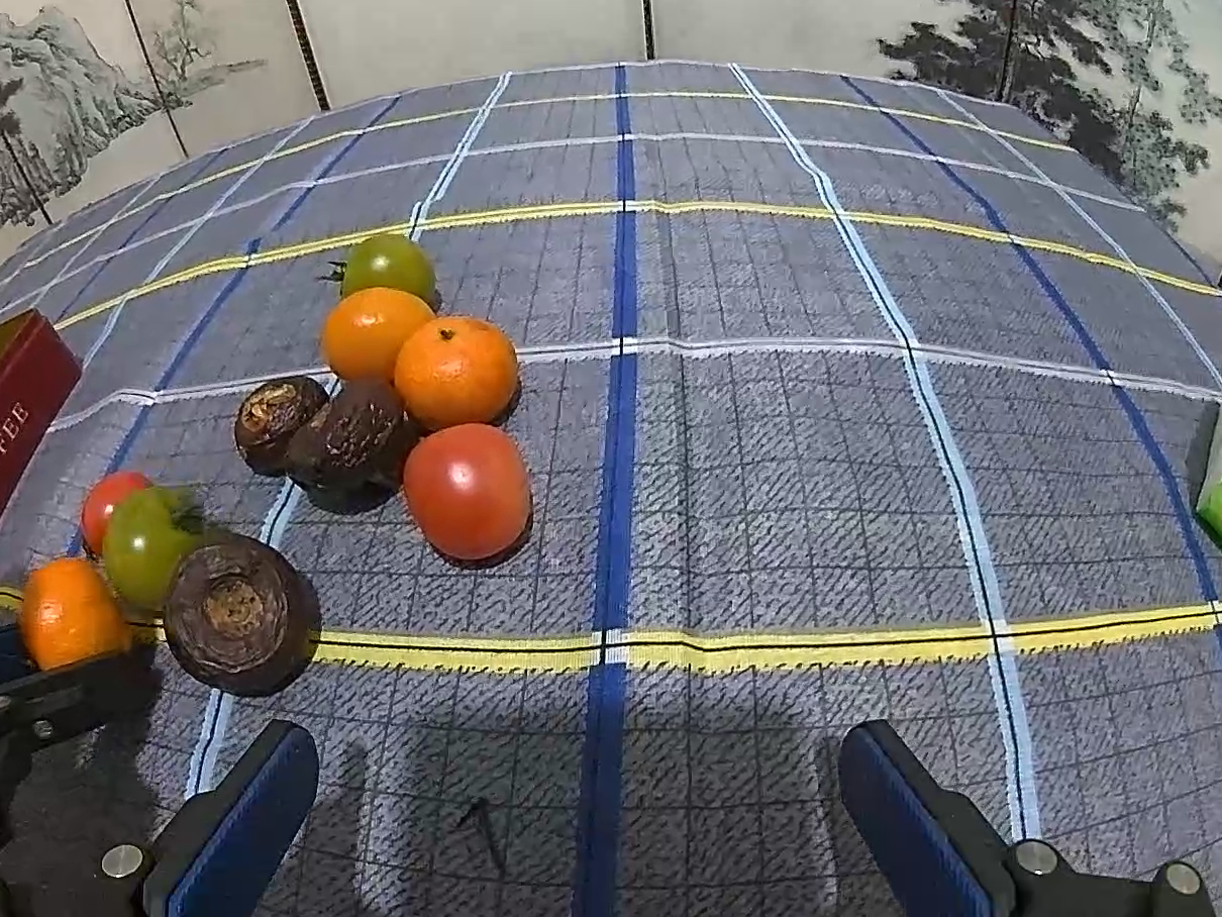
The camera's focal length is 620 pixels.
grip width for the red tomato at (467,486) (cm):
3.0
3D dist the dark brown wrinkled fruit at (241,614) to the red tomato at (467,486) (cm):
6.5
